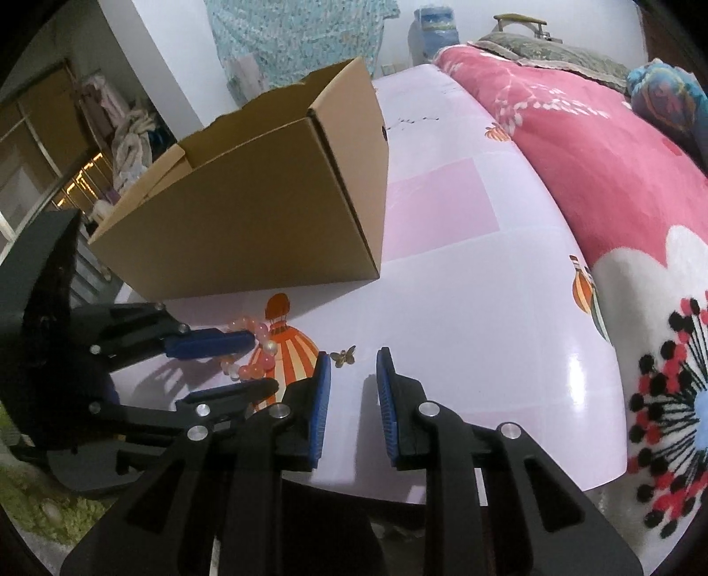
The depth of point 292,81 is 155.4 cm.
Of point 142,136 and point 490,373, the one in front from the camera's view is point 490,373.
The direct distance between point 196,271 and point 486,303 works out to 21.1 cm.
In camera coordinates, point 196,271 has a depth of 19.9 cm.
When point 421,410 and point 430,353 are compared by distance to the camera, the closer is point 421,410.
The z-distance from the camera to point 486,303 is 13.3 cm.
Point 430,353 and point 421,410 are 6.1 cm apart.
